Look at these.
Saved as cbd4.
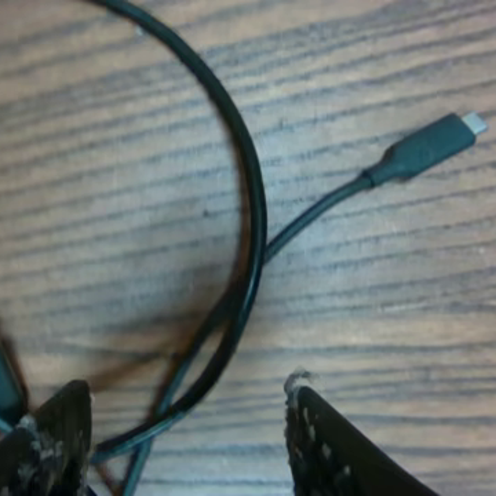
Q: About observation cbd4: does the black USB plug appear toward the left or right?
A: right
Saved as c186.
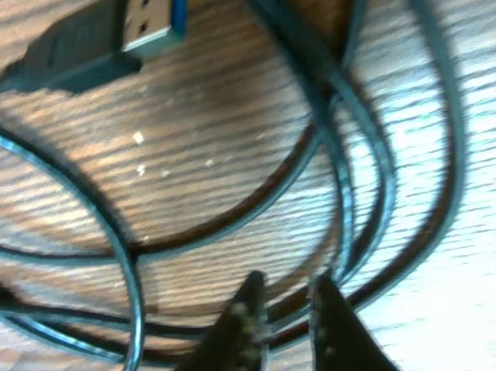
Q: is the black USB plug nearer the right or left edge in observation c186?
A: left
